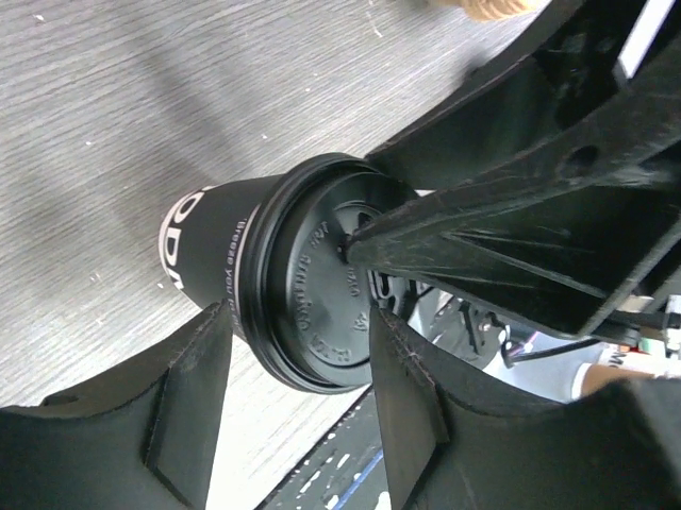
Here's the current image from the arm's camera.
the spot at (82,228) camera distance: 205 mm
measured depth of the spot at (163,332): 241 mm
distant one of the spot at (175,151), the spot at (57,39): The spot at (175,151)
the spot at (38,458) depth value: 45 mm
